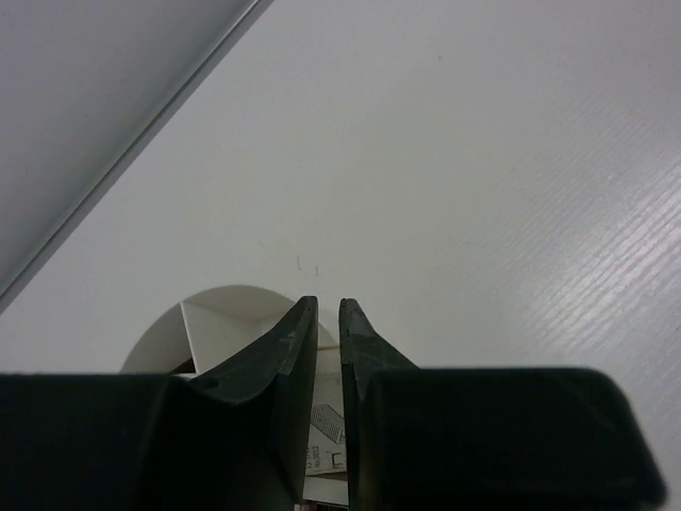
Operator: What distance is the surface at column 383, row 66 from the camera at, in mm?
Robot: Approximately 312 millimeters
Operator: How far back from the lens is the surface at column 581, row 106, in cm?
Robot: Approximately 24.6 centimeters
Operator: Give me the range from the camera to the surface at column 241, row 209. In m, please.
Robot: Approximately 0.331 meters
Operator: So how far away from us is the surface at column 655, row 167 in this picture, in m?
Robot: Approximately 0.222 meters
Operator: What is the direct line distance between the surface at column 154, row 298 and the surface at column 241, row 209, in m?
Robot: Approximately 0.105 meters
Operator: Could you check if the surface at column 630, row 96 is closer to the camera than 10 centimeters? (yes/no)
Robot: No
